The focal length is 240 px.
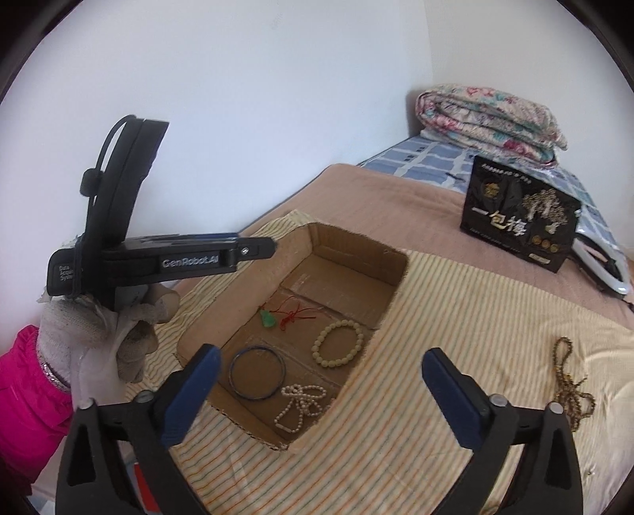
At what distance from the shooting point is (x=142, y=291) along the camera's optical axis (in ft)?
0.453

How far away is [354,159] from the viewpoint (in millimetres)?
736

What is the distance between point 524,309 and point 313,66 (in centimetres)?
68.3

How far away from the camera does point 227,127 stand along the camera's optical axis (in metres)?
0.378

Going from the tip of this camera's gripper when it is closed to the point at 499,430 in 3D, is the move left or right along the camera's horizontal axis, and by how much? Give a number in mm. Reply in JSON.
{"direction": "right", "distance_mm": 55}

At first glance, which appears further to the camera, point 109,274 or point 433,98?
point 433,98

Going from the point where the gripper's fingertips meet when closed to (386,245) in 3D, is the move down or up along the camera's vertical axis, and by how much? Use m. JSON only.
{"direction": "up", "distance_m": 0.074}

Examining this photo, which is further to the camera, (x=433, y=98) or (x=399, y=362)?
(x=433, y=98)

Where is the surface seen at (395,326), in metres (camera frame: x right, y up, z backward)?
(0.096, -0.063, -0.288)

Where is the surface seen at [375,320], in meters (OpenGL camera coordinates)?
(0.070, -0.055, -0.292)

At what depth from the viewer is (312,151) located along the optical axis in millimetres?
582

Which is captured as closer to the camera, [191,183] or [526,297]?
[526,297]

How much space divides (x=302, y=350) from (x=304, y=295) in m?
0.083

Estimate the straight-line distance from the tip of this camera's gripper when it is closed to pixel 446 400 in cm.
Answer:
7.2

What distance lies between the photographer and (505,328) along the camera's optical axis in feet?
0.826

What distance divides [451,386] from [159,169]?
17.82 inches

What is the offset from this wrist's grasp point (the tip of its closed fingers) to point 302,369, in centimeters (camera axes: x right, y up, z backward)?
(-1.9, -6.9, -13.2)

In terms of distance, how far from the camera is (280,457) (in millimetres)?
195

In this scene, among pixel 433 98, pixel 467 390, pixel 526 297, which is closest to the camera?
pixel 467 390

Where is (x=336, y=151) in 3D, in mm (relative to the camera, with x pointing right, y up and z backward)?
(54, 366, -655)

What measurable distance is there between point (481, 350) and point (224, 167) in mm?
516

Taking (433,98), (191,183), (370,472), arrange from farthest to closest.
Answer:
(433,98) → (191,183) → (370,472)

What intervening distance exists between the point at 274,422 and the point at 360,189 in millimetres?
511

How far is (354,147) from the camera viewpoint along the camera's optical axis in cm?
71.6

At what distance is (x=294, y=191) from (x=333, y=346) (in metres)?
0.437

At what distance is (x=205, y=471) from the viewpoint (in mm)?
180

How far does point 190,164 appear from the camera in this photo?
1.171 feet
